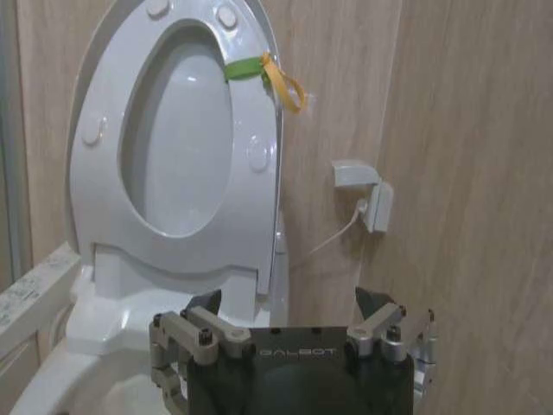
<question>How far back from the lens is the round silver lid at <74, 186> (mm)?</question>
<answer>I can't find the round silver lid in this picture.</answer>
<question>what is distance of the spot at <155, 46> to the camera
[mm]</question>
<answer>526 millimeters, roughly.</answer>
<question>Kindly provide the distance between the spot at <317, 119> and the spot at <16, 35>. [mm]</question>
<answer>roughly 914 millimeters</answer>
